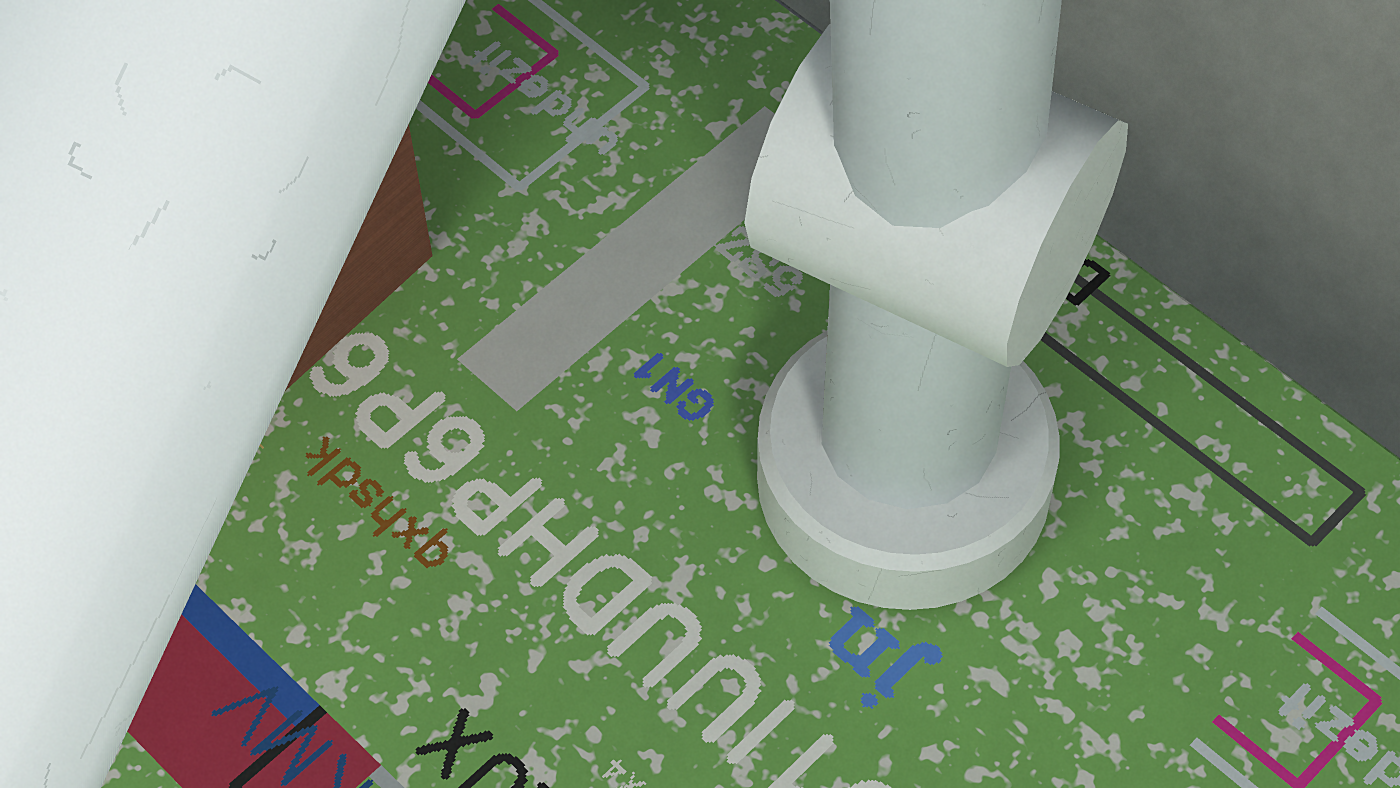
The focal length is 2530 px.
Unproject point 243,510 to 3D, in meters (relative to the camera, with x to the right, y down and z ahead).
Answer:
(-0.155, 0.039, 0.858)

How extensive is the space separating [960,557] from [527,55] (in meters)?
0.28

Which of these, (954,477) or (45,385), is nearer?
(45,385)

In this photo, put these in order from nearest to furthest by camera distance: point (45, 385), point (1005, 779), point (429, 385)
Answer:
point (45, 385) < point (1005, 779) < point (429, 385)

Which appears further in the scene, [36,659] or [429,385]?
[429,385]

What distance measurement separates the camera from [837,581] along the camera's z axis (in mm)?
827

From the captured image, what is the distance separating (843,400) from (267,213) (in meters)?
0.52

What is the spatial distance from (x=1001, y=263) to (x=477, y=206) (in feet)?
0.98

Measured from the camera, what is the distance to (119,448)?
26.6 centimetres

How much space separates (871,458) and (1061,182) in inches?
6.01

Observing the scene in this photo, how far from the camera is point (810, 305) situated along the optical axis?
0.90m

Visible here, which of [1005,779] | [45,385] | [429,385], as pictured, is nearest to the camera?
[45,385]

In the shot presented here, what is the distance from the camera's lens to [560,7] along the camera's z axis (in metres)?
0.97

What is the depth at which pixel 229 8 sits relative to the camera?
26.4 centimetres

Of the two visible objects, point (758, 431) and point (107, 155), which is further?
point (758, 431)

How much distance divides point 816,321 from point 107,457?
0.64 meters

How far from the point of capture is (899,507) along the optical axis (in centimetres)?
81.6

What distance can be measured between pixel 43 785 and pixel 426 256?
0.64 metres

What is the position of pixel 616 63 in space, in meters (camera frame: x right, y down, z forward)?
(-0.032, -0.125, 0.957)

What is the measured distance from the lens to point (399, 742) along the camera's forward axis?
813 mm

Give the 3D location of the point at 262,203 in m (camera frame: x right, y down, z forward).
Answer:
(-0.047, -0.020, 0.270)

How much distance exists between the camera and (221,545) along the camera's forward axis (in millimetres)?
851

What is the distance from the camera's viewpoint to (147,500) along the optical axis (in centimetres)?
27.0
